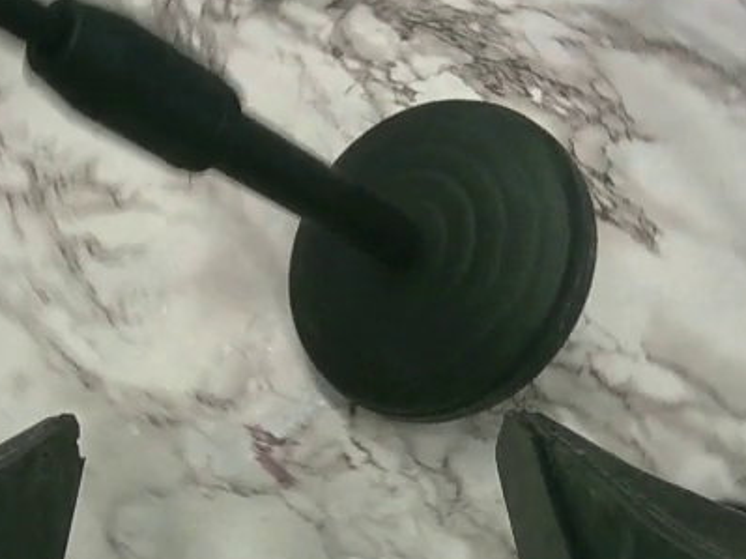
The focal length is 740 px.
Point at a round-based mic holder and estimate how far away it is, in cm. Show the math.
Position in the image: (438, 337)
Edges: (364, 406), (526, 117)
Span in pixels = sqrt((526 - 364)^2 + (406 - 117)^2) = 331 px
Physical span ≈ 11.1 cm
Depth = focal length * physical span / span in pixels = 740 * 11.1 / 331 = 24.8 cm
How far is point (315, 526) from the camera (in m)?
0.254
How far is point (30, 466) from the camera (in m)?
0.123
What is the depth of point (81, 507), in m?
0.259
